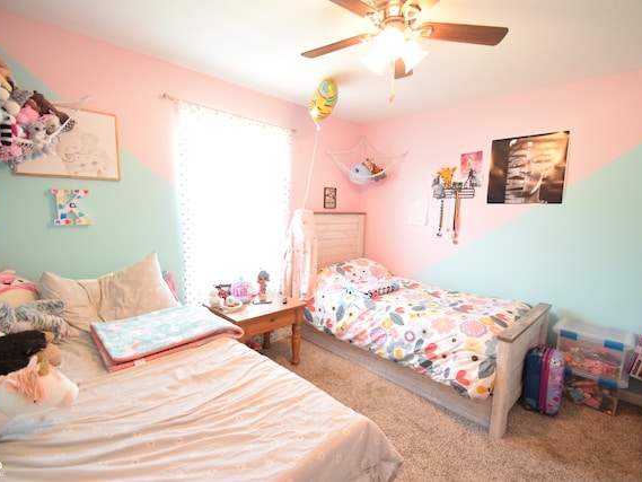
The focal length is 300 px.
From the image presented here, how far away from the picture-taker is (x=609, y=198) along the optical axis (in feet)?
7.78

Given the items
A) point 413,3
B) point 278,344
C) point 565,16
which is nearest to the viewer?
point 413,3

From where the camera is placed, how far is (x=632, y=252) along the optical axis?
229 centimetres

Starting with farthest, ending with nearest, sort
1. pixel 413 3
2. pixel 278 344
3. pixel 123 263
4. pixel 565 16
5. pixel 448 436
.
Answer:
pixel 278 344 > pixel 123 263 > pixel 448 436 > pixel 565 16 > pixel 413 3

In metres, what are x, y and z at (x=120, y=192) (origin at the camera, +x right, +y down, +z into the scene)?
(-1.50, -0.36, 2.32)

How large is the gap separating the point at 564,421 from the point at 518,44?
2623mm

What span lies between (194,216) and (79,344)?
1.25m

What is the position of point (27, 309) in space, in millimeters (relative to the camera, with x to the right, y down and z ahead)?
(-1530, 360, 1639)

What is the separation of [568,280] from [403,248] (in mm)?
1646

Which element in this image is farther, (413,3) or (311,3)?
(311,3)

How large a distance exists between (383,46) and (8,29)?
2.23 meters

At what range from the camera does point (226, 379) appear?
1.45 meters

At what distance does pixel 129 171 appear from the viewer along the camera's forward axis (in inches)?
92.2

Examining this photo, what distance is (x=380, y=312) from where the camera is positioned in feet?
8.55

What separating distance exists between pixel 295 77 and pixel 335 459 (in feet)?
8.83

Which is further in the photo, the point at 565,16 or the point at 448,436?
the point at 448,436

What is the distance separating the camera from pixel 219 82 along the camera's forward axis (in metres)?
2.71

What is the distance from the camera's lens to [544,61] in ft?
6.99

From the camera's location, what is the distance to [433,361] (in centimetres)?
215

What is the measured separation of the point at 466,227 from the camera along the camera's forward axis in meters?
3.17

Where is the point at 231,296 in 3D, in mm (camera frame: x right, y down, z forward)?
(-758, 474, 2622)

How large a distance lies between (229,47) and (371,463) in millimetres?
2593

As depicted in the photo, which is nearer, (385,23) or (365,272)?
(385,23)
